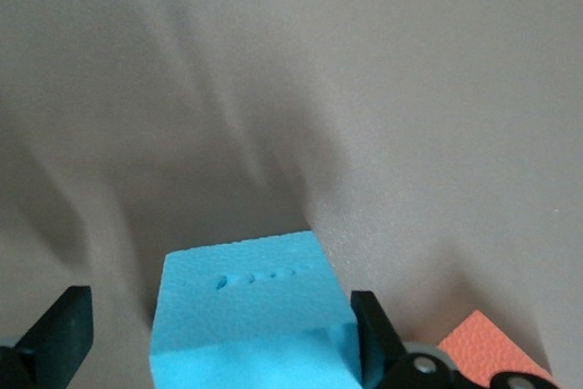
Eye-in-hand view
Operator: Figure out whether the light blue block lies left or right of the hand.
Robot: right
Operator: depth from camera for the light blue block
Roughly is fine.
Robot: roughly 12cm
